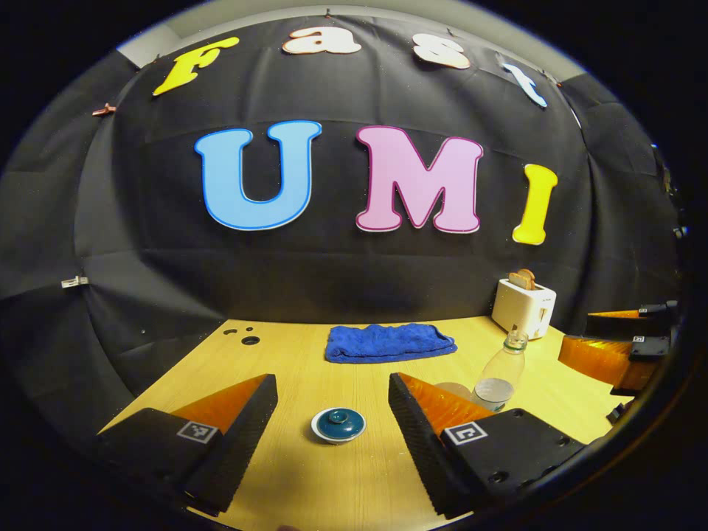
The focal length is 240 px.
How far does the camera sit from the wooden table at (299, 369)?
approx. 513 millimeters
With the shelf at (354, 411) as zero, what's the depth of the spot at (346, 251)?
can't see any shelf
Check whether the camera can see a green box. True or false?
false
